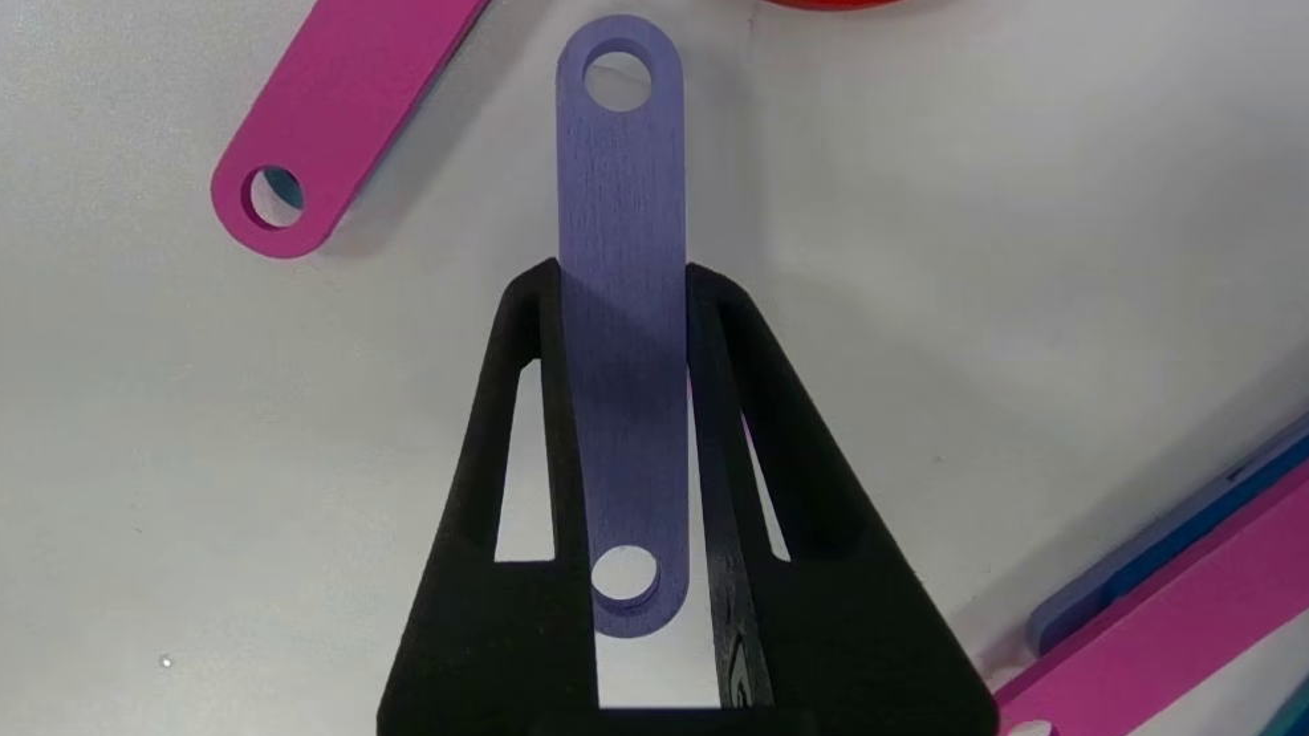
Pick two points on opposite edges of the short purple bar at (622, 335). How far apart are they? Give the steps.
Actual span ≈ 8.7 cm
Edges: (619, 15), (626, 637)
Apparent span = √((626 − 619)² + (637 − 15)²) = 622 px
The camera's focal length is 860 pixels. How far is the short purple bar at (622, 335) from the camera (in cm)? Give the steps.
Distance from the camera = focal length × actual span ÷ apparent span = 860 × 8.7 ÷ 622 = 12.0 cm
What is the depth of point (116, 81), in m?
0.14
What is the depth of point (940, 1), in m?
0.13
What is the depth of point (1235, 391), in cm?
14.7
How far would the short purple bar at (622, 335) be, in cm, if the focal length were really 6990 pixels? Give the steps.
Distance from the camera = focal length × actual span ÷ apparent span = 6990 × 8.7 ÷ 622 = 97.8 cm
